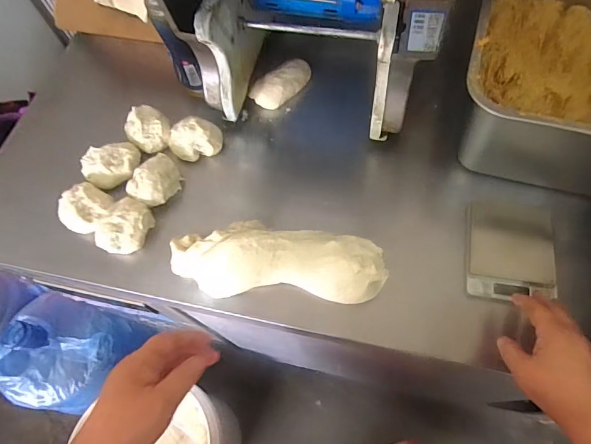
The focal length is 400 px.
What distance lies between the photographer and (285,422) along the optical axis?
1153 millimetres

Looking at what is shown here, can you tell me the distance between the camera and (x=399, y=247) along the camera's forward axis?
0.81 meters

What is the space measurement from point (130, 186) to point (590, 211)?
2.083 feet

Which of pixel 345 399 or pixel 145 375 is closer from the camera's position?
pixel 145 375

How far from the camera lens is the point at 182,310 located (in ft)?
2.38

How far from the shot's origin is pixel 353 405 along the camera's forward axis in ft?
3.88

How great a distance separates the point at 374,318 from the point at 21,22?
128.3 centimetres

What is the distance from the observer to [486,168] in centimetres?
53.3

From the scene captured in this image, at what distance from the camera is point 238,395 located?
1147 millimetres

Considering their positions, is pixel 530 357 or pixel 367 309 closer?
pixel 530 357

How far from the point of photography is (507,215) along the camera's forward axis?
0.51 m

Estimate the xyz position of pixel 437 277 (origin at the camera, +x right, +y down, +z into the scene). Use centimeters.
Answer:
(29.0, 11.3, 80.8)

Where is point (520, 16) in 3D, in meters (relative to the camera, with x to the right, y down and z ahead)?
(0.340, -0.310, 0.591)

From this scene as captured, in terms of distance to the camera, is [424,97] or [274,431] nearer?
[424,97]

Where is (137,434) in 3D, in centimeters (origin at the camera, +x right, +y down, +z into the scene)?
(-12.0, 16.2, 31.8)

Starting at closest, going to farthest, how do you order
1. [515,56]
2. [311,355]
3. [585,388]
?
[585,388] < [515,56] < [311,355]

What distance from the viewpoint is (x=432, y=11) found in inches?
14.67

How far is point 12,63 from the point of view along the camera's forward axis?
1222 millimetres

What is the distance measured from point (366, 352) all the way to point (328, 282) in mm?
587

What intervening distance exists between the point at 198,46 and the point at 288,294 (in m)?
0.48

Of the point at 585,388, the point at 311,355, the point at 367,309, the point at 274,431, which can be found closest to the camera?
the point at 585,388

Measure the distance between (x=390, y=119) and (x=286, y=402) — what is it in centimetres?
92.3

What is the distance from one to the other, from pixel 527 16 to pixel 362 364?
2.601 ft
